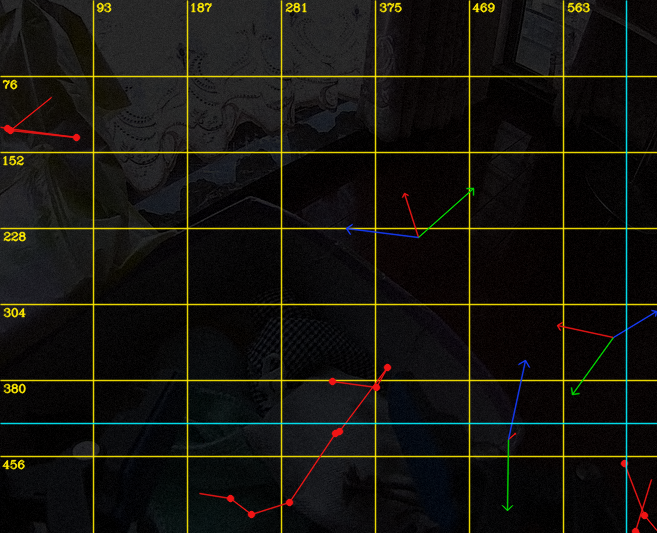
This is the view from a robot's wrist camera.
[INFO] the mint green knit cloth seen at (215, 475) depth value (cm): 16.0
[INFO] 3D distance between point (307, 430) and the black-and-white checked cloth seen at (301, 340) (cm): 7.3
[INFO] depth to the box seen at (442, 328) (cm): 20.6
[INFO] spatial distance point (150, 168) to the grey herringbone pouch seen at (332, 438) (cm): 92.9
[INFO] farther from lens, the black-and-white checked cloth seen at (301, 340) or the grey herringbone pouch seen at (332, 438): black-and-white checked cloth
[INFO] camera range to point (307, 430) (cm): 18.6
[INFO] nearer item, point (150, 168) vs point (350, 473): point (350, 473)
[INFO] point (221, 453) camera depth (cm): 16.2
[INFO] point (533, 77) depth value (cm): 152.1
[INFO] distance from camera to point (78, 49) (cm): 32.3
